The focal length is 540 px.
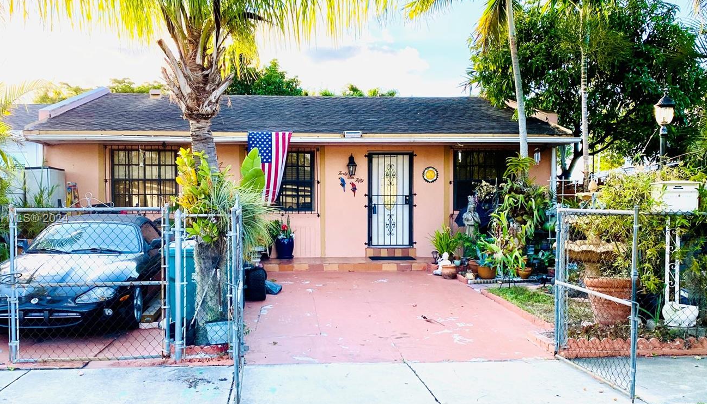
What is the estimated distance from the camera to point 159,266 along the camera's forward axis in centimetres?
741

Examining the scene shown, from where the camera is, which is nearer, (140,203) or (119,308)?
(119,308)

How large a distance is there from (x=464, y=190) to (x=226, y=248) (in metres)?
8.12

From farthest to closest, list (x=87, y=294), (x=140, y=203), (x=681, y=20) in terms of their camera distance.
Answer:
(x=681, y=20) > (x=140, y=203) > (x=87, y=294)

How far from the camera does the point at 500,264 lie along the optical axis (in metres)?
9.99

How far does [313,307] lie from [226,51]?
4233 mm

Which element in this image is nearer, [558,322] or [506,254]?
[558,322]

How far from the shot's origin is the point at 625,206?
648 cm

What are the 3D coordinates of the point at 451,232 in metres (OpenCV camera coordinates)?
(2.30, 0.72, 12.74)

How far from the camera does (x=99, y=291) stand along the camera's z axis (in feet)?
19.1

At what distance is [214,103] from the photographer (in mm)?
6868

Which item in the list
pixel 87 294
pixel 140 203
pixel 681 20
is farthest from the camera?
pixel 681 20

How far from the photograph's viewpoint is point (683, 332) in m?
6.27

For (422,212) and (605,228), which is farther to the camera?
(422,212)

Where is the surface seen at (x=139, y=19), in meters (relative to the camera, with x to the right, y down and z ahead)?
(-2.74, -2.33, 6.87)

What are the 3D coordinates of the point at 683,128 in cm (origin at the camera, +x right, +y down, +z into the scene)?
(880, -194, 1489)

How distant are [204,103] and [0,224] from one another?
504cm

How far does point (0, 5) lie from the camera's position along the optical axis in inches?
255

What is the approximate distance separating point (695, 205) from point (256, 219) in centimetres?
492

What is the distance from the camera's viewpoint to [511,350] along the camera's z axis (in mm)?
6142

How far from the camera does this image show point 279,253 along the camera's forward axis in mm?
12186

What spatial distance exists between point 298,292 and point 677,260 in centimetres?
561

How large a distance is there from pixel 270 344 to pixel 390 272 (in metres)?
5.86
